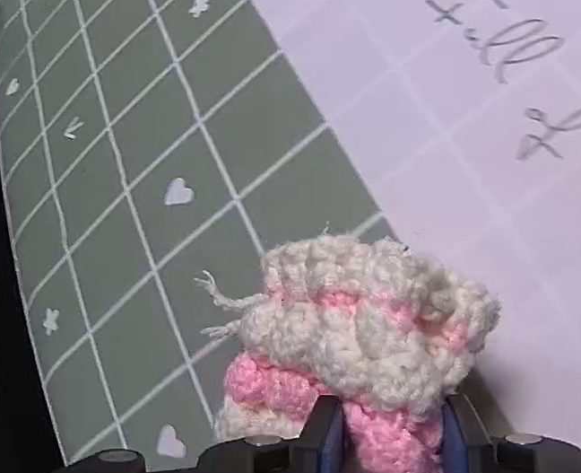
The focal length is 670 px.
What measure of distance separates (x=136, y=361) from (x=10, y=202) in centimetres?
16.4

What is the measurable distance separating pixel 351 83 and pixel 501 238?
92 mm

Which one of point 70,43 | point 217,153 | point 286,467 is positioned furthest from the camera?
point 70,43

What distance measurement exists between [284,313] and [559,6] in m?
0.152

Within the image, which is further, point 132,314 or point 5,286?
point 5,286

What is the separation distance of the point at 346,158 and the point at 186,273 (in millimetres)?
84

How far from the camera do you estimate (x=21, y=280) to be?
35.4cm

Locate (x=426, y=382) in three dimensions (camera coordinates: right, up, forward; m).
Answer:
(0.029, -0.032, 0.140)

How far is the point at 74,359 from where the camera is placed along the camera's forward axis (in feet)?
1.010

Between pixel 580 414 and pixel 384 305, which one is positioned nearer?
pixel 384 305

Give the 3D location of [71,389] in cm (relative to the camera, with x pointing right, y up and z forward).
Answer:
(-10.7, -7.2, 30.4)

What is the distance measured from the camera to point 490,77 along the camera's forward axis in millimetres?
225

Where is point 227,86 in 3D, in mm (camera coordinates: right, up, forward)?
(-30, 68, 299)

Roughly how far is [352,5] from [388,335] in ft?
0.574

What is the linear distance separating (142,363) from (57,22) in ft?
0.842

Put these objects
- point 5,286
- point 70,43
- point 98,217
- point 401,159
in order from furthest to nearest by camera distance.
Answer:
point 70,43 → point 5,286 → point 98,217 → point 401,159

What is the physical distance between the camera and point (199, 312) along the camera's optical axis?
26.9 cm

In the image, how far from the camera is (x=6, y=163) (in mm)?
402

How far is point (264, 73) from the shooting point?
28.9cm

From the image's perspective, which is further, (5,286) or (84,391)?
(5,286)

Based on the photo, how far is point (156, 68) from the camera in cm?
33.4

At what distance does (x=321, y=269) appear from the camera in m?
0.157

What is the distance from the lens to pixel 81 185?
0.342 meters
